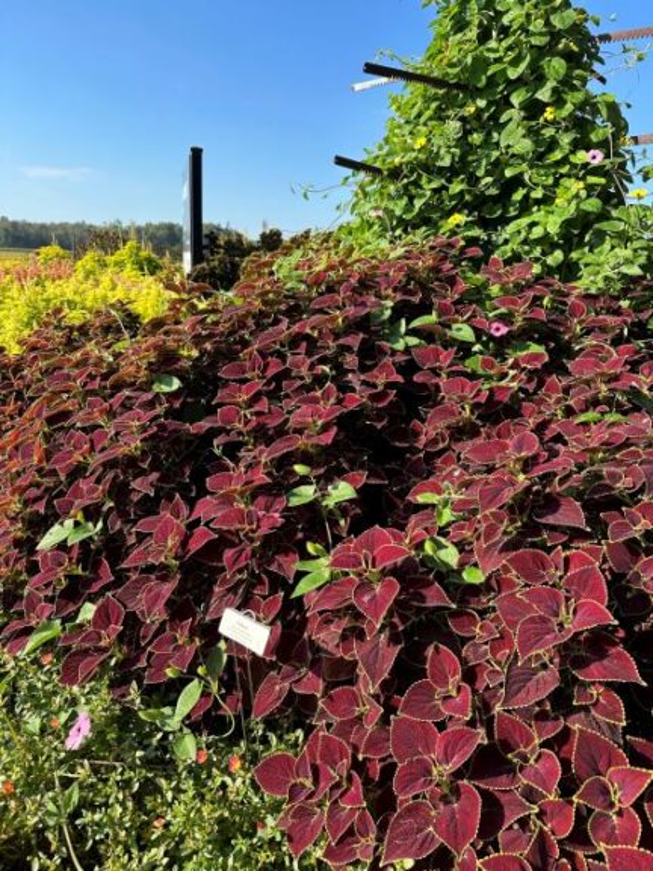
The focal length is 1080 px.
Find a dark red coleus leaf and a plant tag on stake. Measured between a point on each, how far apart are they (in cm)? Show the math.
Dark red coleus leaf: pixel (411, 833), depth: about 140.7 cm
Plant tag on stake: pixel (245, 631), depth: about 162.4 cm
Gap in the image plane: about 32.5 cm
Depth gap = 162.4 - 140.7 = 21.7 cm
Distance = sqrt(gap in the image plane^2 + depth gap^2) = sqrt(32.5^2 + 21.7^2) = 39.1 cm
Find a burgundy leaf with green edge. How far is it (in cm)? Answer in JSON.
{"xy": [458, 817], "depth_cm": 138.3}
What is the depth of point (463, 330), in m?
2.227
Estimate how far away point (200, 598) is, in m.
1.881
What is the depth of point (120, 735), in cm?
193.4
